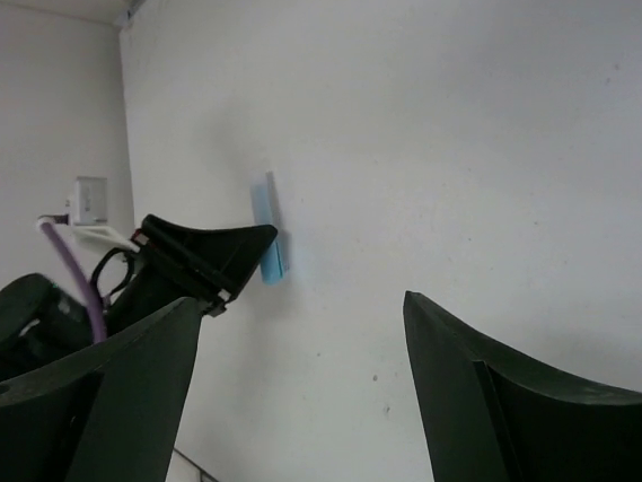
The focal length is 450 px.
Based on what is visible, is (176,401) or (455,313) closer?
(176,401)

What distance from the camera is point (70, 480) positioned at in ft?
0.234

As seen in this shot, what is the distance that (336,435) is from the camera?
40.9 centimetres

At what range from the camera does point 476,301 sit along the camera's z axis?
0.295m

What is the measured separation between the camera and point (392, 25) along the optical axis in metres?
0.330

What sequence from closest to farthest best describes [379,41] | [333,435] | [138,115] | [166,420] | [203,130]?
[166,420] → [379,41] → [333,435] → [203,130] → [138,115]

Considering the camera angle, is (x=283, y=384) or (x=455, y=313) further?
(x=283, y=384)

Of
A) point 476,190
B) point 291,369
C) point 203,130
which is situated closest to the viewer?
point 476,190

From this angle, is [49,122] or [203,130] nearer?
[203,130]

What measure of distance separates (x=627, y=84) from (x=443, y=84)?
0.356 feet

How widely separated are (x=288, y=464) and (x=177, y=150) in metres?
0.423

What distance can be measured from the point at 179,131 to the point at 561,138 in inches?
19.32

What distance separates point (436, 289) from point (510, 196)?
8.4cm

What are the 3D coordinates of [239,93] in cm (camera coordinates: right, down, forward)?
(-8.9, -16.2, 48.9)

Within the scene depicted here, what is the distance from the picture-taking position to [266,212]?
1.523 ft

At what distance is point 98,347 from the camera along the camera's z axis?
9.9cm

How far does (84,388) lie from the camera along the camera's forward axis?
77mm

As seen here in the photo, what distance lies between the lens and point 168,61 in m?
0.618

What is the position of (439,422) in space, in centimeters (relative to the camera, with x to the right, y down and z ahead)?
(2.9, 4.5, 10.9)

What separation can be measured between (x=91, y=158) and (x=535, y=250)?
74.8 cm

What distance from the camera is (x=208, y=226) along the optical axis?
1.845 feet

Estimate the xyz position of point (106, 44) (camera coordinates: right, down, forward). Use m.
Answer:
(-0.389, -0.356, 0.802)

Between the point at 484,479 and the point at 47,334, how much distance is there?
29.2cm
